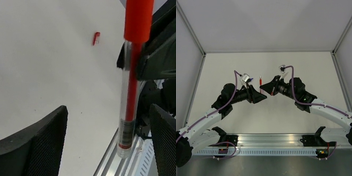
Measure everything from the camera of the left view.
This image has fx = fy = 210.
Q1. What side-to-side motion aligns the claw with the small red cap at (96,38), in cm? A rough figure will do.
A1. 3 cm left

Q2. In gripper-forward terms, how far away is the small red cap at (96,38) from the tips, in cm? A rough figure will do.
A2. 34 cm

